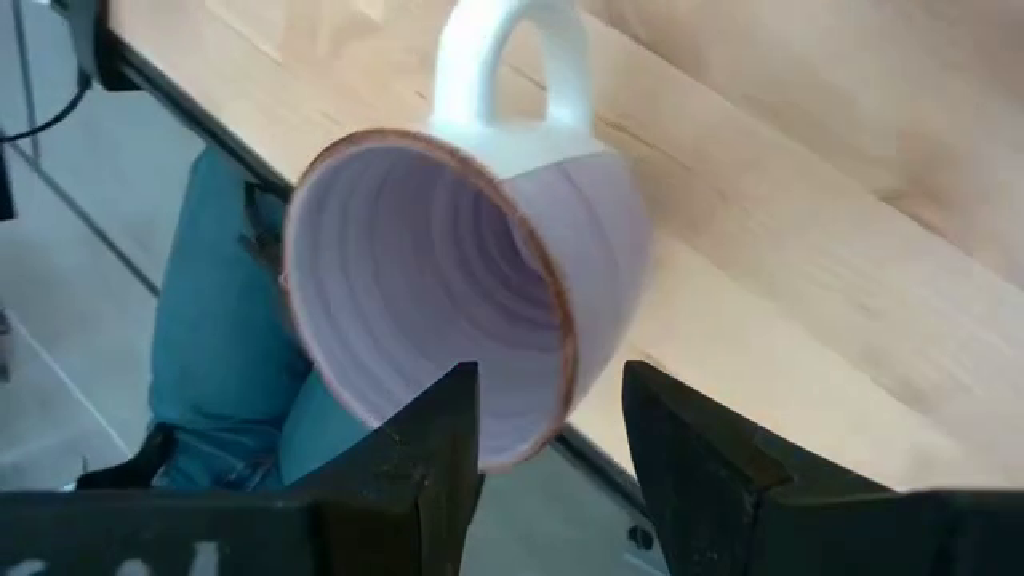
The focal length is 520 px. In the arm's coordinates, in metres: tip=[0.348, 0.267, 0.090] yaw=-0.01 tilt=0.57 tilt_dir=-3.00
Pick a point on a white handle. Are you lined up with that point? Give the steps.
White handle: pixel (482, 24)
Going straight down, the gripper lands at: (574, 364)
Gap right in the image ≈ -0.031 m
Gap up in the image ≈ 0.068 m
Image right, in the arm's axes = (cos(yaw), sin(yaw)) = (cos(-0.01), sin(-0.01)) = (1.000, -0.010)
Image up, in the arm's axes = (-sin(yaw), cos(yaw)) = (0.010, 1.000)
Move = gap right × image right + gap up × image up = -0.031 × (1.000, -0.010) + 0.068 × (0.010, 1.000) = (-0.030, 0.068) m
New position = tip + move = (0.348, 0.267) + (-0.030, 0.068) = (0.318, 0.335) m
Length of the move = √((-0.030)² + 0.068²) = 0.074 m
Lined up (within 0.02 m)? 0.074 ≥ 0.02, so no
